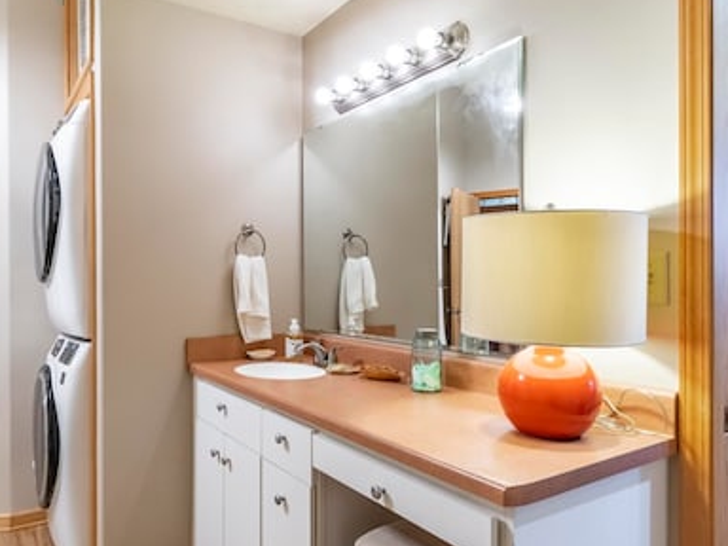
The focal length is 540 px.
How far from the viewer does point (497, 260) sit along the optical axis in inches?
46.2

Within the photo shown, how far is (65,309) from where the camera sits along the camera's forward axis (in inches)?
84.7

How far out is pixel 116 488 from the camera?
6.53ft

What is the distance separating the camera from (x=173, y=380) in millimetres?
2117

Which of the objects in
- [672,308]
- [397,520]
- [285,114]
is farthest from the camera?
[285,114]

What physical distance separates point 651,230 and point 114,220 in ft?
5.72

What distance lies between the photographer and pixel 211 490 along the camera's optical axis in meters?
1.93

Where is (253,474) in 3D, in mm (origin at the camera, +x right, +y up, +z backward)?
(-350, -632, -1663)

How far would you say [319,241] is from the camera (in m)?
2.36

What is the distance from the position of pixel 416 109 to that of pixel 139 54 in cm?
108

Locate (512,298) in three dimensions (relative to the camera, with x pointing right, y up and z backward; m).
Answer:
(0.31, -0.05, -1.15)

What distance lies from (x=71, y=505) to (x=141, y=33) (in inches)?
72.7

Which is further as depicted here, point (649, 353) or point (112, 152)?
point (112, 152)

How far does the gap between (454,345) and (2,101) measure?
2.51 m

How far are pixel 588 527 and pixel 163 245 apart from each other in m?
1.72

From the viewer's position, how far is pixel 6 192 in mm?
2619

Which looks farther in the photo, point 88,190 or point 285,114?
point 285,114

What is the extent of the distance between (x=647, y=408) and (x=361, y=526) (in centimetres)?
79

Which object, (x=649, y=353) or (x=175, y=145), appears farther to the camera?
(x=175, y=145)

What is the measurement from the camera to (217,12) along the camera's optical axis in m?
2.23

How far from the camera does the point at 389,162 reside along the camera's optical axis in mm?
2056

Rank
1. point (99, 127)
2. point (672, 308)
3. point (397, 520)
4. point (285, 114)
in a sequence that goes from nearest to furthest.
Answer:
point (672, 308) → point (397, 520) → point (99, 127) → point (285, 114)

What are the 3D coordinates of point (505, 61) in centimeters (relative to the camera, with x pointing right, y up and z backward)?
(40, 60, -158)
